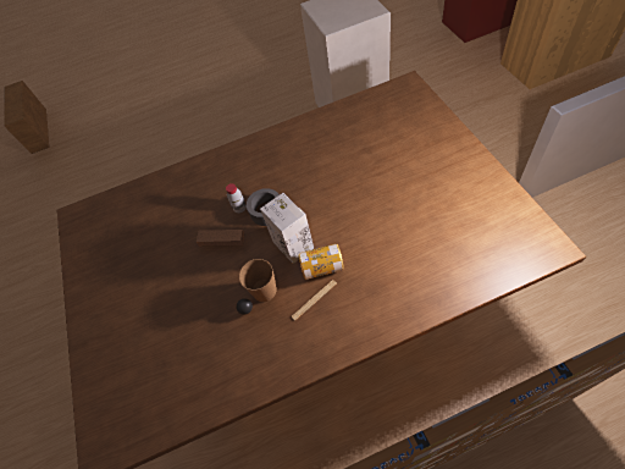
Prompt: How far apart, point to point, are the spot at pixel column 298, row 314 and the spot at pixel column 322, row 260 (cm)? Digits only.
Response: 15.5

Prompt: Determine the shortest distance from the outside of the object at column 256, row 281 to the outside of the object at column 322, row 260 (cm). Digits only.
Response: 7.4

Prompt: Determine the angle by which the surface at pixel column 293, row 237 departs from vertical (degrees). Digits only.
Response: 0

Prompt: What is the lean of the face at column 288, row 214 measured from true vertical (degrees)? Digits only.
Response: 90

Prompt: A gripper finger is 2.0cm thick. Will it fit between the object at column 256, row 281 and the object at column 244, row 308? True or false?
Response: False

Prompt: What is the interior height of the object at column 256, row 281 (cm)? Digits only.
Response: 9.2

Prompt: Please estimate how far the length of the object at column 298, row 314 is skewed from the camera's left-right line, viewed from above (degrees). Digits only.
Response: 42

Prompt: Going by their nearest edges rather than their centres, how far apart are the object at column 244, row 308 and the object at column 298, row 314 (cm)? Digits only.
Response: 10.7

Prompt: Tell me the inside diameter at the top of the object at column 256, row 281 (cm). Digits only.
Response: 8.6

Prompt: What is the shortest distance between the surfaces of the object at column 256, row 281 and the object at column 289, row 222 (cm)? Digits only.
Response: 6.5

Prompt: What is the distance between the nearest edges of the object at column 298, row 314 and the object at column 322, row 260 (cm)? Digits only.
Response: 1.9

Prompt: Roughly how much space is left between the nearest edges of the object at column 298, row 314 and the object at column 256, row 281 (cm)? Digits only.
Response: 7.7

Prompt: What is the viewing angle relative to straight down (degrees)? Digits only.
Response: 33

